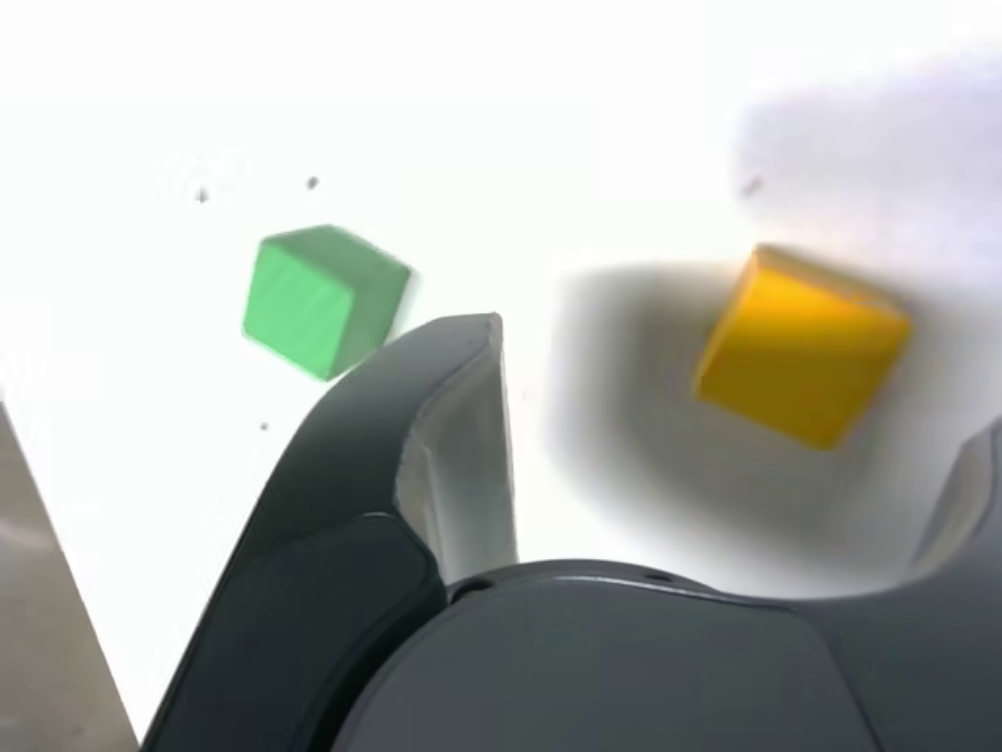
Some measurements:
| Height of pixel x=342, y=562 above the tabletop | 162 mm. |
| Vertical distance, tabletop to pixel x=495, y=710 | 173 mm. |
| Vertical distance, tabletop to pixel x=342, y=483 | 152 mm. |
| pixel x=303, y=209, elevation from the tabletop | 0 mm. |
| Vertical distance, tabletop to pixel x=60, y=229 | 0 mm. |
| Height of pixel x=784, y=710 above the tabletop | 166 mm. |
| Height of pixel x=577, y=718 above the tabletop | 171 mm. |
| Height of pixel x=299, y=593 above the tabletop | 167 mm. |
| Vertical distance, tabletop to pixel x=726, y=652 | 163 mm. |
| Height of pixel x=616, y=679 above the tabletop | 167 mm. |
